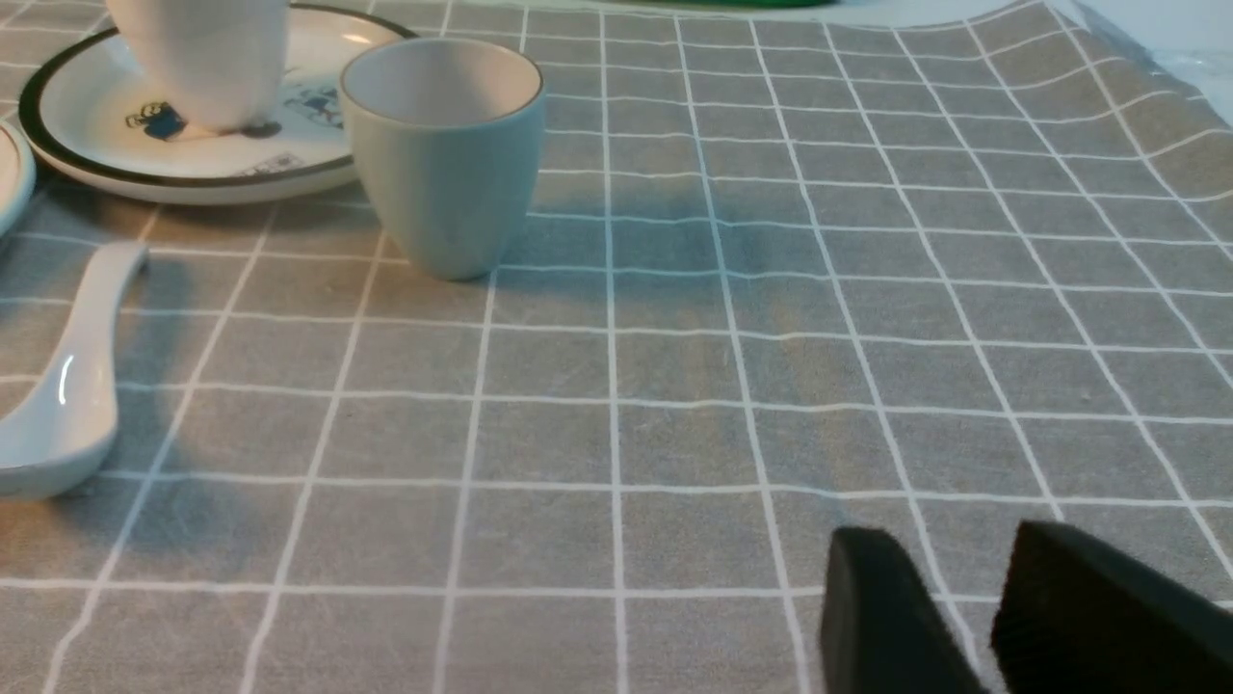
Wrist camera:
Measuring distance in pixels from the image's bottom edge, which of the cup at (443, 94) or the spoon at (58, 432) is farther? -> the cup
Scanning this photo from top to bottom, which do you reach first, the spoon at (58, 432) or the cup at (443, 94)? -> the cup
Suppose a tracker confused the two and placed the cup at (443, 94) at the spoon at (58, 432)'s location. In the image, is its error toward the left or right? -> left
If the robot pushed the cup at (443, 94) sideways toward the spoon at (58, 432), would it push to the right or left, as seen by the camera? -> left
